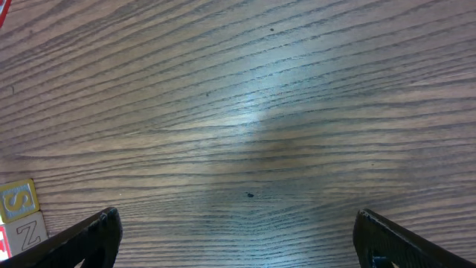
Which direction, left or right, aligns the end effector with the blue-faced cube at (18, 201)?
Left for the blue-faced cube at (18, 201).
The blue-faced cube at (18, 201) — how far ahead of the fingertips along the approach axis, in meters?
It's 0.083 m.
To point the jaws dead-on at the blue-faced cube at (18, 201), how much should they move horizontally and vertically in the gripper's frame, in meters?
The gripper should go 0.180 m left and 0.062 m down.
